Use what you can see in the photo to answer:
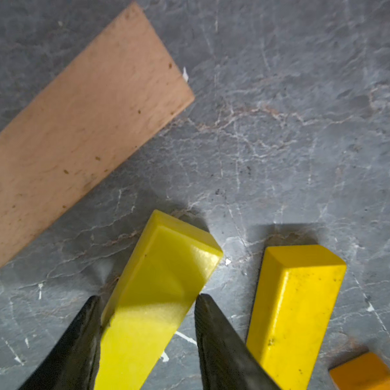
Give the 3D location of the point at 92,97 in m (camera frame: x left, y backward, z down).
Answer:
(0.030, -0.057, -0.027)

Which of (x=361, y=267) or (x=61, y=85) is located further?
(x=361, y=267)

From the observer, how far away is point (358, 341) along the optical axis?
0.15 m

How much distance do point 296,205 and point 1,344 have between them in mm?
152

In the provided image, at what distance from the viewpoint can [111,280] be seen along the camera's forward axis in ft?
0.31

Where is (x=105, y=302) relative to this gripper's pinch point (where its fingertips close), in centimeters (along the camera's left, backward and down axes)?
(2.2, -0.4, 0.1)

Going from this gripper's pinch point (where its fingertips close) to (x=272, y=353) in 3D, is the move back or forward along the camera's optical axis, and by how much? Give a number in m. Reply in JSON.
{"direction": "forward", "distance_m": 0.020}

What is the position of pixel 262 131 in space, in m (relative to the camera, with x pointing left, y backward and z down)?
(-0.025, -0.092, -0.024)

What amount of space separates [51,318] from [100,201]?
0.06 m

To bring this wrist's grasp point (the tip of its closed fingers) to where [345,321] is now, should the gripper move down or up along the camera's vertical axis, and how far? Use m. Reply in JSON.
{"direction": "down", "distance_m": 0.019}

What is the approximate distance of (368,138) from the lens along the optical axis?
10.7 centimetres

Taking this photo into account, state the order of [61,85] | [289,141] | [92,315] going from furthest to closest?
[289,141], [92,315], [61,85]

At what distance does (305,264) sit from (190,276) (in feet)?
0.16

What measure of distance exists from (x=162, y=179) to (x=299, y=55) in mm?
65

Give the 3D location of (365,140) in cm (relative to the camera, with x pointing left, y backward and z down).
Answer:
(-6.9, -10.7, -2.2)

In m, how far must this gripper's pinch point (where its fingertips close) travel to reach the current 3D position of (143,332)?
0.009

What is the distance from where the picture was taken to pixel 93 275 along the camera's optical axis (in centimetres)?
9.3

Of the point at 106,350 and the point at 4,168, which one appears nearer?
the point at 4,168

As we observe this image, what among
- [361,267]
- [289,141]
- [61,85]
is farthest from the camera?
[361,267]

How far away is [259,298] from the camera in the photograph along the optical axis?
113 mm

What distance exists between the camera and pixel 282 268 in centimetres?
10.0

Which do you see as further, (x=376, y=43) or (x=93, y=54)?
(x=376, y=43)

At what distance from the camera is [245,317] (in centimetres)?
12.5

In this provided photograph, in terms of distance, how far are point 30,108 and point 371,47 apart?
0.12 m

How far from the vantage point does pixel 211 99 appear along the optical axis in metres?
0.08

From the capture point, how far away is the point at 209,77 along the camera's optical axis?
8.0 centimetres

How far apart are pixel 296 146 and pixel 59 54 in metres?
0.10
